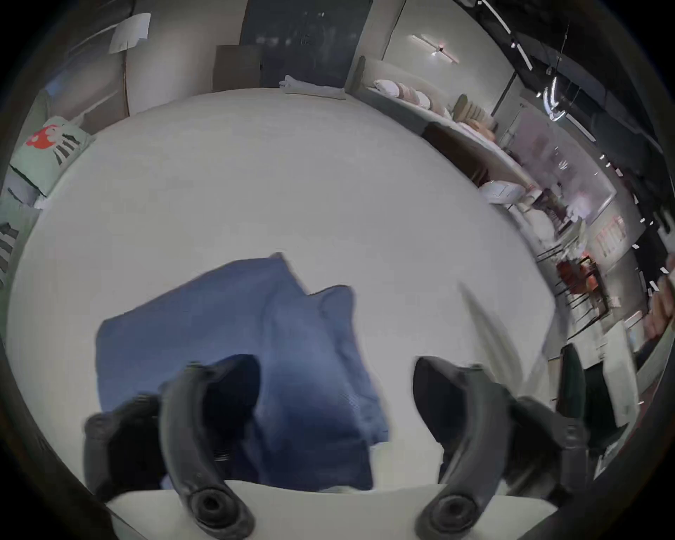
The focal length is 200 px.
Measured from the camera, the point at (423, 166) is 47 cm away.
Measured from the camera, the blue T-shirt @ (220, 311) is 16 cm away.
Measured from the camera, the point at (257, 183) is 26 cm away.
